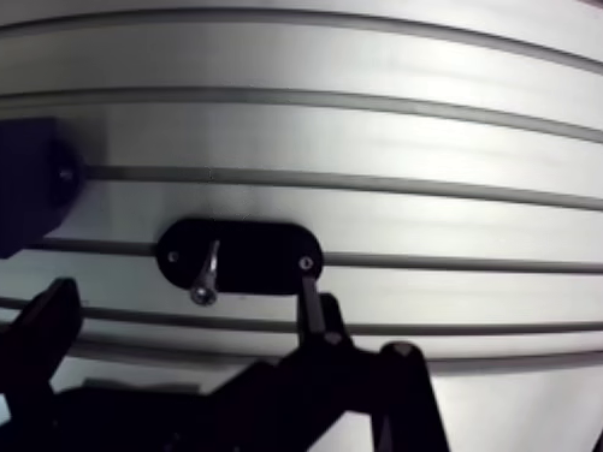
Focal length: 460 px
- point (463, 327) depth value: 32cm.
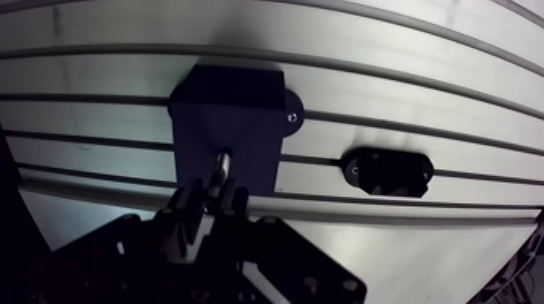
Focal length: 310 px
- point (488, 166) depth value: 31cm.
